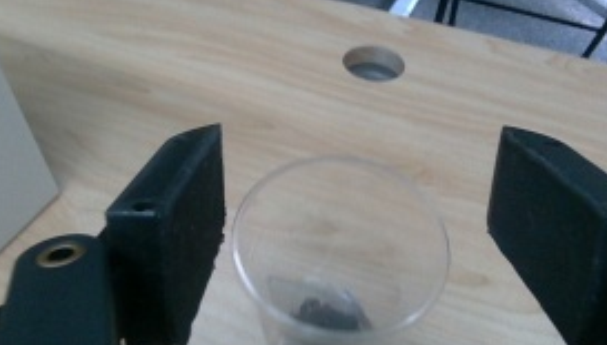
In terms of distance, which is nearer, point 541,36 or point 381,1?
point 541,36

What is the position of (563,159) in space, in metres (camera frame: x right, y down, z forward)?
(0.045, -0.002, 0.083)

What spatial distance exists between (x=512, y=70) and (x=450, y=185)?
0.481ft

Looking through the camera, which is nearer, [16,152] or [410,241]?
[410,241]

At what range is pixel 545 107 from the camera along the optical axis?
349mm

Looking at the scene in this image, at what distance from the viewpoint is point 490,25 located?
153.2 centimetres

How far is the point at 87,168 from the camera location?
0.30m

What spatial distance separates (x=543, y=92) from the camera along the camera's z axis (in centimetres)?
36.3

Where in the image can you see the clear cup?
(341, 259)

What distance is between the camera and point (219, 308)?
24.0 centimetres

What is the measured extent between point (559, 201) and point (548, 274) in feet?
0.04

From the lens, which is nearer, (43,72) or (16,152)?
(16,152)

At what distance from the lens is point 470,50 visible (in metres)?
0.40

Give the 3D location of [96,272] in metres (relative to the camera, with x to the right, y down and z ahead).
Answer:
(-0.026, 0.013, 0.063)

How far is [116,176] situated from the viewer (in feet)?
0.96

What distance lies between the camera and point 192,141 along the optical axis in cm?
9.2

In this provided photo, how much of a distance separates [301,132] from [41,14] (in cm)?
27.1

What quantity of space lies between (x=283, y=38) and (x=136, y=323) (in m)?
0.35
